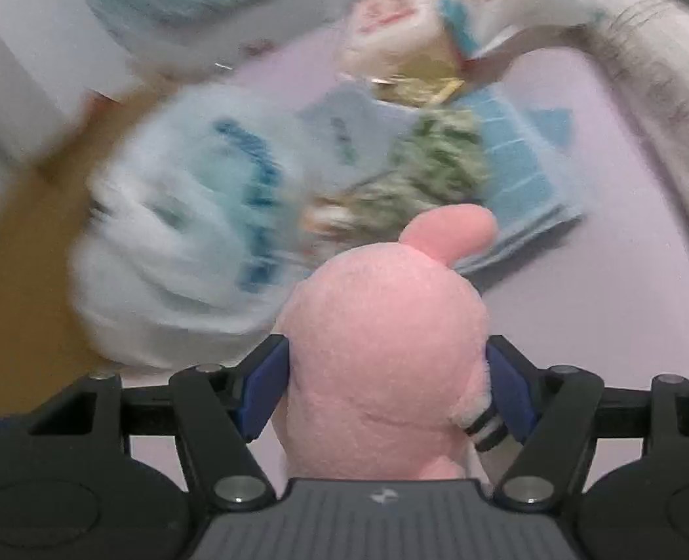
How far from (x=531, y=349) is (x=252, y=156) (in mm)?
231

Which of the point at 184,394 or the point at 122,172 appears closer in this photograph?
the point at 184,394

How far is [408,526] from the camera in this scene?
54 millimetres

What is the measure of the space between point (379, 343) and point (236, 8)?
6.658ft

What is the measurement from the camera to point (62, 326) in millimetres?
380

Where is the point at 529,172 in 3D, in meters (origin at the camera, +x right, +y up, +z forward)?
(0.108, 0.062, 0.268)

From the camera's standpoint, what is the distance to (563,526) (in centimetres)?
5.1

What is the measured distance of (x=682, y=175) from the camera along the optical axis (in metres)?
0.24

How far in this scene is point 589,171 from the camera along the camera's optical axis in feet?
0.93

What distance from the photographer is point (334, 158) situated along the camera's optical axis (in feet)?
1.06

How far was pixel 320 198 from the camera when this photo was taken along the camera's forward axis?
33.4 centimetres

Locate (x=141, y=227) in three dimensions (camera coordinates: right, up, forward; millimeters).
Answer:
(-149, 36, 339)

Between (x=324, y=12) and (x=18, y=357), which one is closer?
(x=18, y=357)

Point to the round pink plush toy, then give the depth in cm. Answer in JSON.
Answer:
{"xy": [387, 355], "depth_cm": 12.0}

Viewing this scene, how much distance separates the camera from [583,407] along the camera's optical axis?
0.08 meters

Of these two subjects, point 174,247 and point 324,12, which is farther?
point 324,12

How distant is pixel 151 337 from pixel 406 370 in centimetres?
29.1

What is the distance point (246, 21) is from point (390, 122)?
1.83 metres
